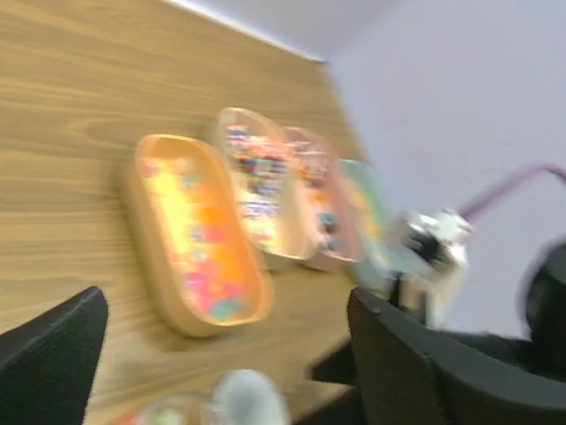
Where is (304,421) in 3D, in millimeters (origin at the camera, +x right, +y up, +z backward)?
(14, -145, -329)

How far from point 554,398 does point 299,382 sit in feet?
1.47

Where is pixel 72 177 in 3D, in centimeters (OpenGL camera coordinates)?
(-18.2, 3.0, -40.7)

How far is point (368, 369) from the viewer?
0.426 ft

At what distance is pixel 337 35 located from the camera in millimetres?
922

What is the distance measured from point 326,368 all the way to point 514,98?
0.57m

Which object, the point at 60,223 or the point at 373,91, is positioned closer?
the point at 60,223

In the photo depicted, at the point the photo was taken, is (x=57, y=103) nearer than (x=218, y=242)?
Yes

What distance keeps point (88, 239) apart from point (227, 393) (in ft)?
0.59

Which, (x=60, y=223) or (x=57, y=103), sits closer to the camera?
(x=60, y=223)

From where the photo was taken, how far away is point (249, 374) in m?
0.45

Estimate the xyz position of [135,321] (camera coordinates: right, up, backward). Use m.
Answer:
(-0.121, -0.089, -0.385)

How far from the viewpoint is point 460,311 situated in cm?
80.9

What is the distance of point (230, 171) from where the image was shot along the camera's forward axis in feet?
1.66

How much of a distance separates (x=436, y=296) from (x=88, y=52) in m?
0.41

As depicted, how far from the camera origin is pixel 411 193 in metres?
0.87

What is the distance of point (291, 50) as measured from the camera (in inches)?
34.63

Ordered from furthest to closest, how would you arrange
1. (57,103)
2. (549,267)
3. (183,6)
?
(183,6), (57,103), (549,267)

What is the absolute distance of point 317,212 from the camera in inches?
25.93

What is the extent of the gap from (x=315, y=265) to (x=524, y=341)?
289mm

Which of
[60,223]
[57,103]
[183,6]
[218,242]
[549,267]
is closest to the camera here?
[549,267]

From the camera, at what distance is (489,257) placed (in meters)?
0.79

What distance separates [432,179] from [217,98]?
1.359 ft
